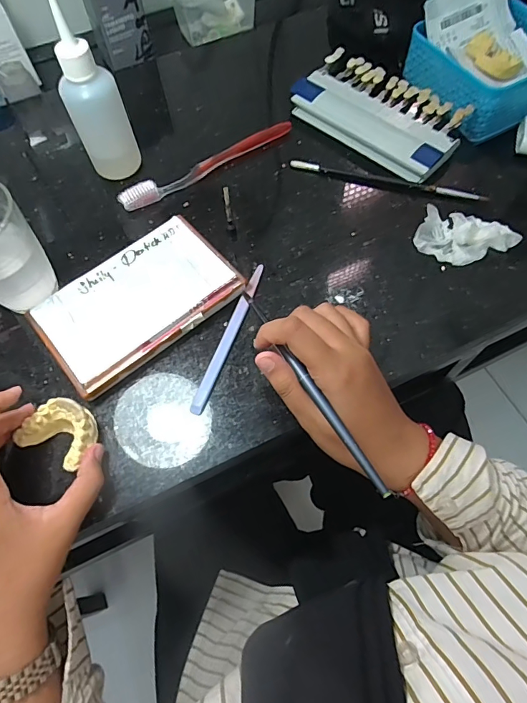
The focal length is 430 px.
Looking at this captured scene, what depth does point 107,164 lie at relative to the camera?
0.40 m

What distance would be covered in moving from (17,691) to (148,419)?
6.58 inches

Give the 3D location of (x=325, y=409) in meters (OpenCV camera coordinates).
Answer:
(0.038, 0.036, 0.264)

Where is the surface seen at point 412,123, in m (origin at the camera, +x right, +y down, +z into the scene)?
(0.146, -0.223, 0.418)

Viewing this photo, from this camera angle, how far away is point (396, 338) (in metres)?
0.34

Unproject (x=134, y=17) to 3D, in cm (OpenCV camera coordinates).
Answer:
(-14.5, -37.4, 48.0)

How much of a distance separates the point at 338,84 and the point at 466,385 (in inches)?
37.55

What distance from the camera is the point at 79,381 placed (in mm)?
309

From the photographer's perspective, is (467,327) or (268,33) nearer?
(467,327)

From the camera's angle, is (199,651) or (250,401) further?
(199,651)

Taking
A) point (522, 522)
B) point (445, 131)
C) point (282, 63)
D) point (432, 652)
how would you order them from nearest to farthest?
point (432, 652), point (522, 522), point (445, 131), point (282, 63)

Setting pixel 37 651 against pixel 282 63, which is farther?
pixel 282 63

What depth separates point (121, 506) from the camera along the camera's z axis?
0.29m

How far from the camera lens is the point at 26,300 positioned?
13.25 inches

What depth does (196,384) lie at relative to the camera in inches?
12.96

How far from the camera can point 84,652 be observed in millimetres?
291

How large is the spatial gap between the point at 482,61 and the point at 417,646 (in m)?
0.51

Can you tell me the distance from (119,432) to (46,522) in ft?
0.25

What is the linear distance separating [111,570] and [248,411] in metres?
0.86

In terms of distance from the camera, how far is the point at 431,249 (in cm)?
37.2

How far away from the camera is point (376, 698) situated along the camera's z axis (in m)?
0.19

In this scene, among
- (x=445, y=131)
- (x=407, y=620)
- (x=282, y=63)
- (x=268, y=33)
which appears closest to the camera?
(x=407, y=620)

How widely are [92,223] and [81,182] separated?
2.25 inches
